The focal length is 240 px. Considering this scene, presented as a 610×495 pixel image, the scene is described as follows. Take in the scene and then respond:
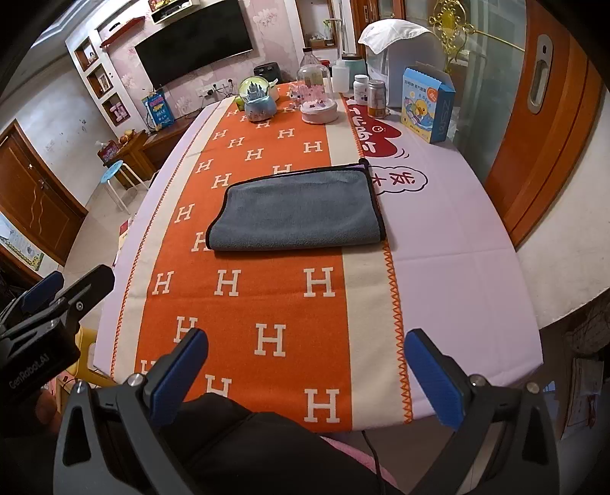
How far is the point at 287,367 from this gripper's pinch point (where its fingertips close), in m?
0.191

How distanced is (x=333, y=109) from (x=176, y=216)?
498 millimetres

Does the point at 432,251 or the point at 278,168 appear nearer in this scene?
the point at 432,251

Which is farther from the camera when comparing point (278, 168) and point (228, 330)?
point (278, 168)

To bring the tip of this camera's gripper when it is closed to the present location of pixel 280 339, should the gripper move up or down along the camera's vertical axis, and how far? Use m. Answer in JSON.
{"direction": "down", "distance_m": 0.071}

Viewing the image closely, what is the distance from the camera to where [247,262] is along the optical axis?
379 millimetres

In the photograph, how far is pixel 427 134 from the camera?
0.461 meters

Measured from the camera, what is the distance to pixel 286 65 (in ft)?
5.183

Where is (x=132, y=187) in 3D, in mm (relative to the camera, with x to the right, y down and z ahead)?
(-2061, -876, 2105)

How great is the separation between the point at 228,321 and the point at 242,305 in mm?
34

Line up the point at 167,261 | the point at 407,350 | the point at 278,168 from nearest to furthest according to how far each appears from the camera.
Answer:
the point at 407,350
the point at 167,261
the point at 278,168

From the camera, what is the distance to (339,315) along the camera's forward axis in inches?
12.27

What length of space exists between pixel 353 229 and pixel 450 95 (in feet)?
1.378

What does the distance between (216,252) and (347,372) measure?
11.69 inches

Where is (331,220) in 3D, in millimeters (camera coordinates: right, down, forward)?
(42, -67, 376)

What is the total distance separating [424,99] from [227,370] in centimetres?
67.3

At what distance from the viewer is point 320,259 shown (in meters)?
0.360

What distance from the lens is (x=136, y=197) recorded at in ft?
6.462

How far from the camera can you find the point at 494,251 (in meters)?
0.313

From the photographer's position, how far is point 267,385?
10.92 inches

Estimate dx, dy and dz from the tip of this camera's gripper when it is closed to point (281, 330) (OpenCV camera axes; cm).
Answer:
(-3.4, 6.0, 18.5)

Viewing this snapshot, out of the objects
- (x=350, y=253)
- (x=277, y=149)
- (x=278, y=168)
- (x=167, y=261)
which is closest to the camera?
(x=350, y=253)

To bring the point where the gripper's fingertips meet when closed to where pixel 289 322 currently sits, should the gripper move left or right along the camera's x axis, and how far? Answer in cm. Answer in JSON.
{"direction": "left", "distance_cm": 2.4}

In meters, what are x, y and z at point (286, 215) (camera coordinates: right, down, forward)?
(-0.033, -0.080, 0.401)

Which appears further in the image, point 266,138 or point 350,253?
point 266,138

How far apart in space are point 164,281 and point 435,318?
0.470 m

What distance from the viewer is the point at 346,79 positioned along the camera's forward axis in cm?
64.4
